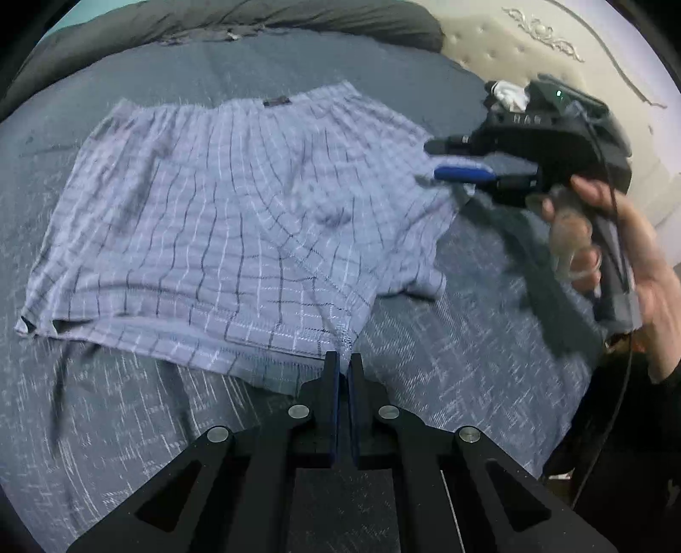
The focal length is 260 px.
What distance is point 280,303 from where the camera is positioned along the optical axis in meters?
0.127

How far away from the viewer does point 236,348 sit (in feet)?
0.360

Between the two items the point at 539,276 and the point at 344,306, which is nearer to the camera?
the point at 344,306

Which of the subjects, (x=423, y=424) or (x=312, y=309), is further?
(x=312, y=309)

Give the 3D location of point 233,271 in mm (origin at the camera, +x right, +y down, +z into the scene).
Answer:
(-55, -9, 126)

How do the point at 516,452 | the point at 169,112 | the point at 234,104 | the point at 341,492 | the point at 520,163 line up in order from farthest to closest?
the point at 520,163 → the point at 234,104 → the point at 169,112 → the point at 516,452 → the point at 341,492

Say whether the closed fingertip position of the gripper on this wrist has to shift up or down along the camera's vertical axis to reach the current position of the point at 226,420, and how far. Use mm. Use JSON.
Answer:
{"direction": "down", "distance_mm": 22}

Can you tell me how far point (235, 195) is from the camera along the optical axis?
147 millimetres

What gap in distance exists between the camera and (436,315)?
149 millimetres

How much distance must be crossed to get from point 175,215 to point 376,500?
7.49 inches

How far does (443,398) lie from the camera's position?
127 millimetres

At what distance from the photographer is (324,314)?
13.1 centimetres

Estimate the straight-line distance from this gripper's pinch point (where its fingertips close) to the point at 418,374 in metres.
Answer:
0.044

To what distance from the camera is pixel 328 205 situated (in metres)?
0.164

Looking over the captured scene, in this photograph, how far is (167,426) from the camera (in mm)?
82

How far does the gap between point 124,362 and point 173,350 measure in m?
0.030

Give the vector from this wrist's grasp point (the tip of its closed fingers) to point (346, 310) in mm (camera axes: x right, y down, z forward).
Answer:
(4, -23, 4)

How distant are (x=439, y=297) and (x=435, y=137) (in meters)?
0.230

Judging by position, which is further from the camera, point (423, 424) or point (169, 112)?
point (169, 112)

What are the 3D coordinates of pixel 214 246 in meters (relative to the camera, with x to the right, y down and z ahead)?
(-0.067, -0.023, 0.128)

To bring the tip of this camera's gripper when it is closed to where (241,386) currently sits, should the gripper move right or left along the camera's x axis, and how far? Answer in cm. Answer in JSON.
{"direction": "left", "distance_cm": 4.3}

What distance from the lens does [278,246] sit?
0.460 ft

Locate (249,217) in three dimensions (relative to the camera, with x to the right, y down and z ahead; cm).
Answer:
(-5.3, -4.2, 14.3)

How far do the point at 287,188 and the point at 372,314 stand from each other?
0.320 feet

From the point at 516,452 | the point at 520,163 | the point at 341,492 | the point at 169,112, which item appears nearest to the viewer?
the point at 341,492

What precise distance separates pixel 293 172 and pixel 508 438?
23.3cm

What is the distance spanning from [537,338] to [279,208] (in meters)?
0.220
